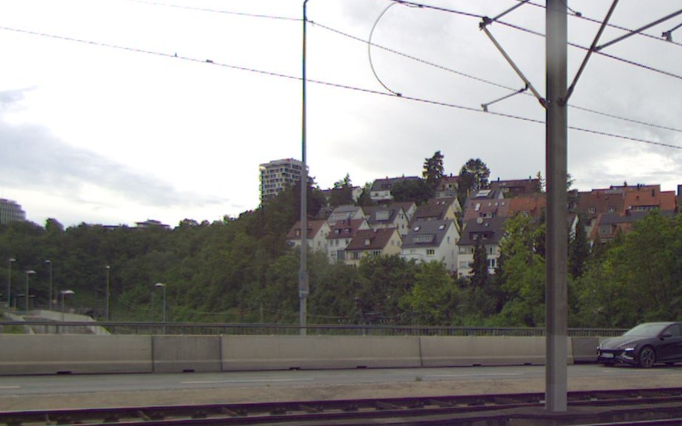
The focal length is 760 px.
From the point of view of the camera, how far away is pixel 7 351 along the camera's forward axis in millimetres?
18139

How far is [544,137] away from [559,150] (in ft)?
1.04

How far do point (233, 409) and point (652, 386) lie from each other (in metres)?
8.40

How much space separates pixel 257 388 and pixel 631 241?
51.4 metres

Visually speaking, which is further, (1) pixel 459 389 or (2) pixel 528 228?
(2) pixel 528 228

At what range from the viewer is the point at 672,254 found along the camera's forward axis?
177 ft

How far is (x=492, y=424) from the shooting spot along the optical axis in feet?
28.9

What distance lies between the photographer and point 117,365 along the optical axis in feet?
62.3

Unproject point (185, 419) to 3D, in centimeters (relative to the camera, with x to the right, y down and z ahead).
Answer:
(-195, 250, 968)

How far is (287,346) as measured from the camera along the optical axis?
68.5 feet

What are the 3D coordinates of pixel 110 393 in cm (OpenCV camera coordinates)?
(-345, 264, 1175)

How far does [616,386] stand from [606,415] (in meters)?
5.34

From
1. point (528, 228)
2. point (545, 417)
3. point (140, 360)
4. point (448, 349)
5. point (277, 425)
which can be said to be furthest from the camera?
point (528, 228)

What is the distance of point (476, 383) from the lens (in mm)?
14279

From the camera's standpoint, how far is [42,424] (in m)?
9.09

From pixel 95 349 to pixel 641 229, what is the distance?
4835 centimetres

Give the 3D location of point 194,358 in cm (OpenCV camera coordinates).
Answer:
(-371, 360, 1977)

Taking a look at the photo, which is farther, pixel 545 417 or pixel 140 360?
pixel 140 360

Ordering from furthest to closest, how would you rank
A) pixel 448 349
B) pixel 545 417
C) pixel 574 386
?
pixel 448 349
pixel 574 386
pixel 545 417

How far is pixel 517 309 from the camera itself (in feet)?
246

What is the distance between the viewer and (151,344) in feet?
63.9

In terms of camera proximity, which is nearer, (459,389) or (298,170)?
(459,389)

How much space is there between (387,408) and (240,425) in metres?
2.76
